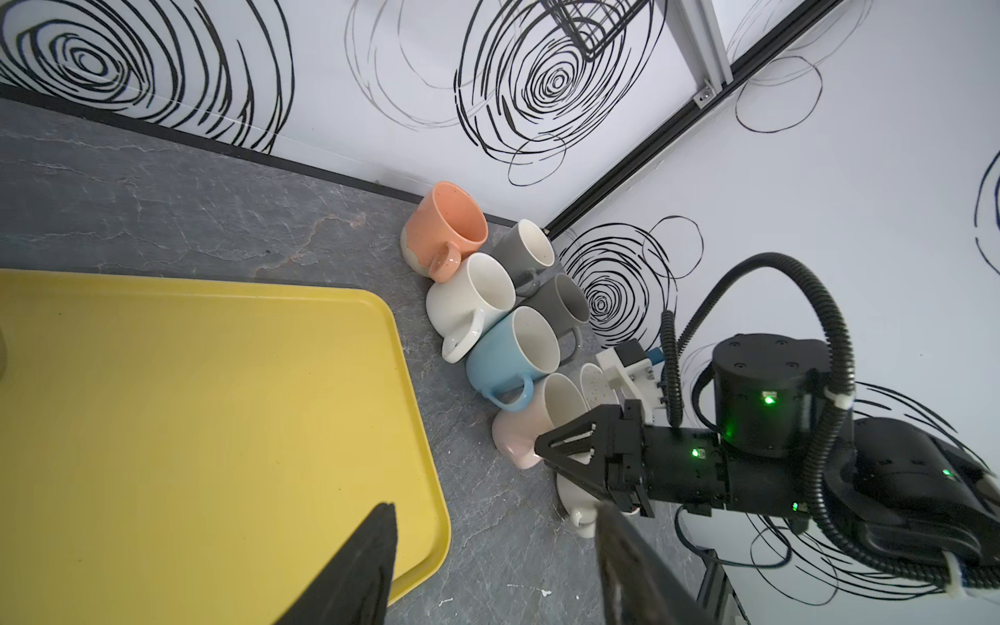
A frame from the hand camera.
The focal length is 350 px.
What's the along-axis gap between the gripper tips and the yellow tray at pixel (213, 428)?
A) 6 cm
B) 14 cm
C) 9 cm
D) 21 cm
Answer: B
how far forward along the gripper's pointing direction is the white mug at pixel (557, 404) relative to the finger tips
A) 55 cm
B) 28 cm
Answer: B
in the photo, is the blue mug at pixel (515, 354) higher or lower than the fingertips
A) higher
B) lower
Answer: A
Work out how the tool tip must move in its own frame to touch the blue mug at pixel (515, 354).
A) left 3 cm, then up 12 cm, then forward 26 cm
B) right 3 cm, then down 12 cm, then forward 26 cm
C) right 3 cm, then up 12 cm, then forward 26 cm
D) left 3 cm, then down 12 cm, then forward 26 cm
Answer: B
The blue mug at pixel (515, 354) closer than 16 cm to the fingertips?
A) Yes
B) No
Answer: B
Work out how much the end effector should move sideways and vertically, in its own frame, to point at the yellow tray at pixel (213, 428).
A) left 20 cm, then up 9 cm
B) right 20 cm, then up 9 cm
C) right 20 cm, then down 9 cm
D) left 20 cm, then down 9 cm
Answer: D
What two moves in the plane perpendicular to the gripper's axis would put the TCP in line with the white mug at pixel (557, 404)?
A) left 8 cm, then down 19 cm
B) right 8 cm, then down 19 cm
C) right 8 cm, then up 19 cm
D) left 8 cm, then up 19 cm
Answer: B
